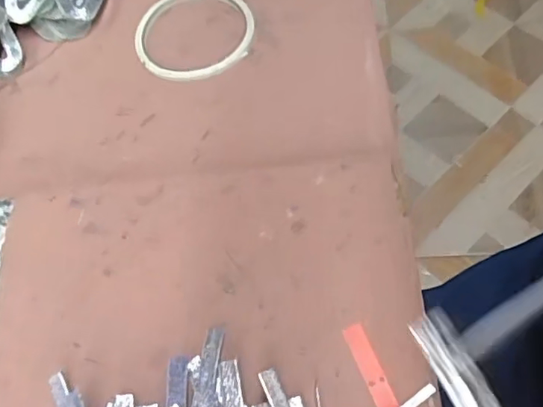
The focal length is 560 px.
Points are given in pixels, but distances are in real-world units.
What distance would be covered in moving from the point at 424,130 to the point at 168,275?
101.5cm

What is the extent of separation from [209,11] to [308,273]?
9.68 inches

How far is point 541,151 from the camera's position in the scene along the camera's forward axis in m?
1.134

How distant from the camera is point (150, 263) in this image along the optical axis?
317mm

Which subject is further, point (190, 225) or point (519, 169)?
point (519, 169)

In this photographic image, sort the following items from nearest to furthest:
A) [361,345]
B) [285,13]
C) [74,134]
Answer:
[361,345], [74,134], [285,13]

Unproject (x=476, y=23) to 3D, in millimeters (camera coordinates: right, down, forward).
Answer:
(503, -439, 1353)

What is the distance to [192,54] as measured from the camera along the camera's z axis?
0.428 m

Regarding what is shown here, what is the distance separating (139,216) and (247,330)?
0.097 m

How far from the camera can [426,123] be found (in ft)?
4.016

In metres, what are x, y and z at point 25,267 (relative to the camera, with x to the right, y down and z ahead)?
(-0.138, 0.037, 0.324)

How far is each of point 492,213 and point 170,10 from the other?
34.38 inches

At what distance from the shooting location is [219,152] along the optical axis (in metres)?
0.367

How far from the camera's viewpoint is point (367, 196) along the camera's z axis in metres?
0.320

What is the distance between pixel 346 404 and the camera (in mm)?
264

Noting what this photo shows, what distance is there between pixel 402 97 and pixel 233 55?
0.958 m

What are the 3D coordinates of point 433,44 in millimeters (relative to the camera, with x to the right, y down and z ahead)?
(389, -381, 1333)

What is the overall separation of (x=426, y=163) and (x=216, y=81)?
796mm

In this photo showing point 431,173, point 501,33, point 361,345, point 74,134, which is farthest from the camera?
point 501,33

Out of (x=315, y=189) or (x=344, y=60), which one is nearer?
(x=315, y=189)

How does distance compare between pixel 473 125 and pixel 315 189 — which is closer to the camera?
pixel 315 189

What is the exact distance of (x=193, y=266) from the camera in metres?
0.312

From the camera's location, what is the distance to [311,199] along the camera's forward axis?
323 millimetres
